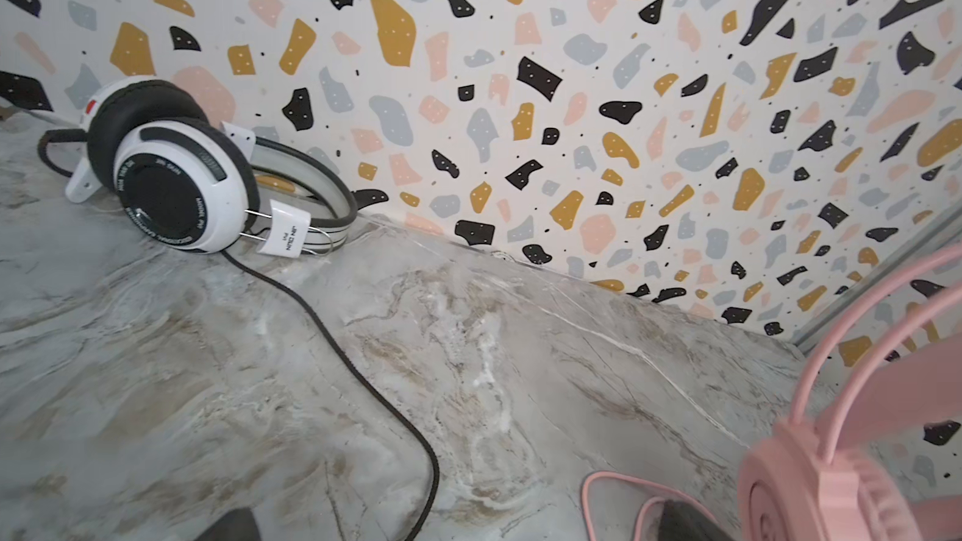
Prompt: The pink headset at column 832, row 527 or the earcup at column 149, row 100: which is farther from the fingertips of the gripper?
Response: earcup

Prompt: Going by the photo, to move the pink headset at column 832, row 527 to where the white-and-black headphones at column 174, row 166 is, would you go right or left?
Response: left

Prompt: Which vertical direction in the image should the gripper move in to avoid contact with the white-and-black headphones at column 174, row 166?
Response: down

